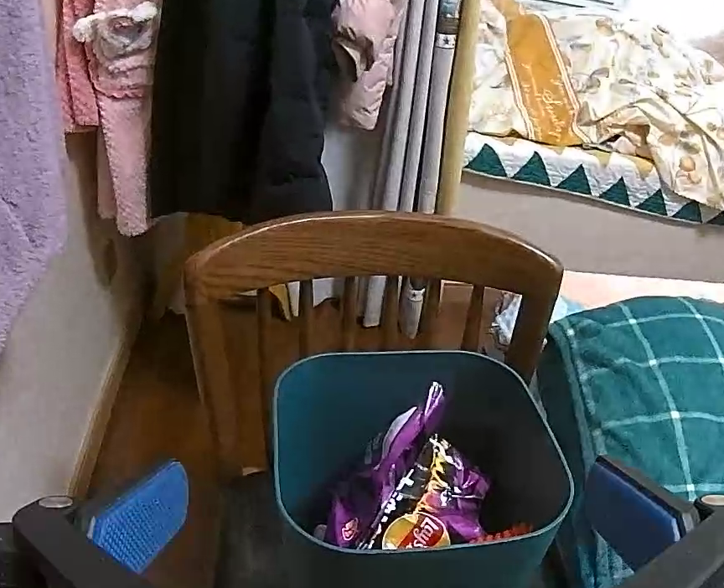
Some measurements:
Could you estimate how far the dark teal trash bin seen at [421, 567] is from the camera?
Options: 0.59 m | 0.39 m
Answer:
0.39 m
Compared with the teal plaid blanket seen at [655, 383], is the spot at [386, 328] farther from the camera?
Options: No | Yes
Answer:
Yes
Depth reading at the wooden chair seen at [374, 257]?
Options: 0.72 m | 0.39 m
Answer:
0.72 m
